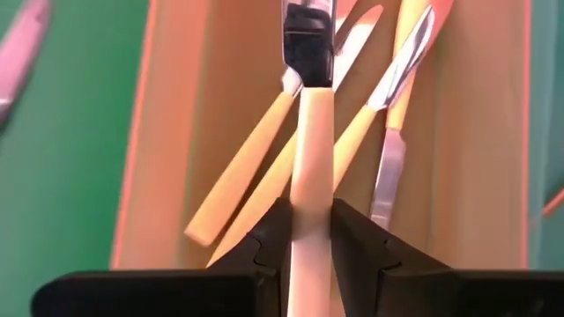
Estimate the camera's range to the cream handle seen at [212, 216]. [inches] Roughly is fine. 7 in.
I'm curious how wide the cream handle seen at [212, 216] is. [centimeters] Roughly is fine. 2 cm.
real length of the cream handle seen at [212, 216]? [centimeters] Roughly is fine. 11 cm.
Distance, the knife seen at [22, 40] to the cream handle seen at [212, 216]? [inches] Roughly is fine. 7 in.
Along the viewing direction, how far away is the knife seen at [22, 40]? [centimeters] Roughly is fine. 20 cm.
